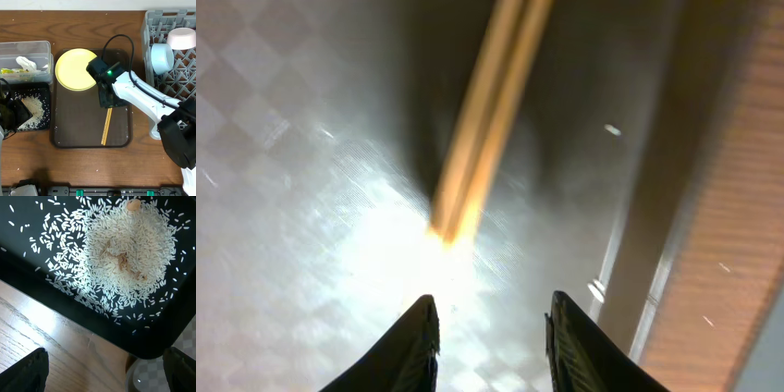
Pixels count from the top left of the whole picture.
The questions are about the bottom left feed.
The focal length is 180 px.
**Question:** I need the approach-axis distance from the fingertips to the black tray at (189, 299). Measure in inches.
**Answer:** About 4.2 in, forward only.

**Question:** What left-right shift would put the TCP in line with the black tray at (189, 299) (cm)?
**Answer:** Something like 9.7 cm right.

